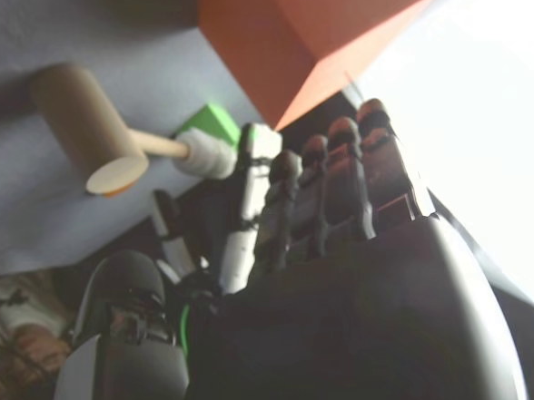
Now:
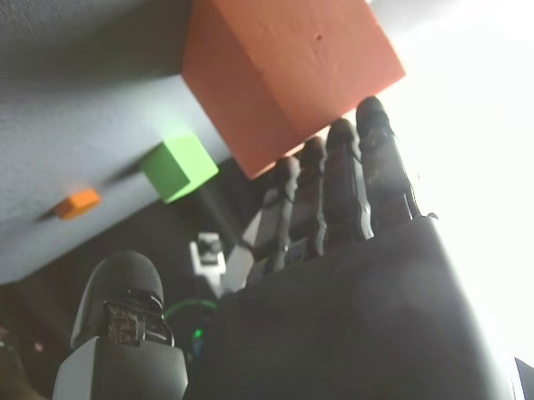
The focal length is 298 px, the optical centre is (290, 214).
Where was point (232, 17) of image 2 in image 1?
out of view
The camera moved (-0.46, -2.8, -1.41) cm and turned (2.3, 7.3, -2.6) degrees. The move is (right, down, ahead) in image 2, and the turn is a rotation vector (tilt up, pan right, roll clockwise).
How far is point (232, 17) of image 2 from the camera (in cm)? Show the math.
Match in image 1: out of view, so can't triangulate
Estimated depth ≈ 16.7 cm
